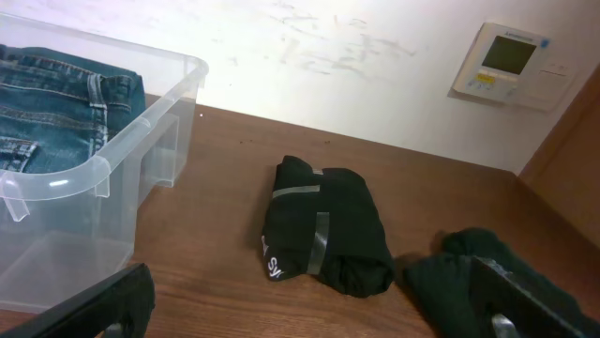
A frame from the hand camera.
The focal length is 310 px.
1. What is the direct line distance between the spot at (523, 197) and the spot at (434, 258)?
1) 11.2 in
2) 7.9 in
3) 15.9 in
3
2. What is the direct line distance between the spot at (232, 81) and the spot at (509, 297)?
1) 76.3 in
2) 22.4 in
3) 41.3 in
2
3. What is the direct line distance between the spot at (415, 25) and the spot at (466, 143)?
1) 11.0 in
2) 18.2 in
1
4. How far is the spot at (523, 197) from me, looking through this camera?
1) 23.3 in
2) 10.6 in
1
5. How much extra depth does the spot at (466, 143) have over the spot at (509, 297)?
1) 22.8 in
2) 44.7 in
1
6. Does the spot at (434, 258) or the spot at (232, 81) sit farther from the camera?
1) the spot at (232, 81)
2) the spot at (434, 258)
1
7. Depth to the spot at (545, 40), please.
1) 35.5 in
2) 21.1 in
2
